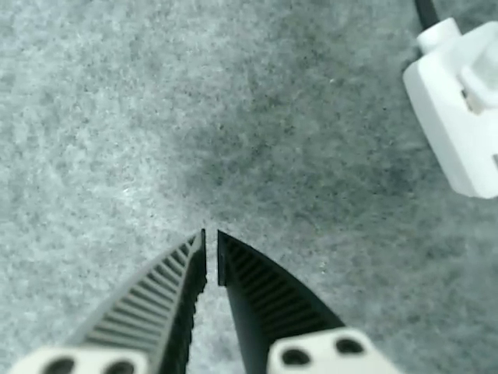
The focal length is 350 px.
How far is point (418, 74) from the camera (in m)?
0.113
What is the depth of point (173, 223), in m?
0.139
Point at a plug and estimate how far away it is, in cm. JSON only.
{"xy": [452, 83], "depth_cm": 10.7}
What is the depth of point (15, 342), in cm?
15.4
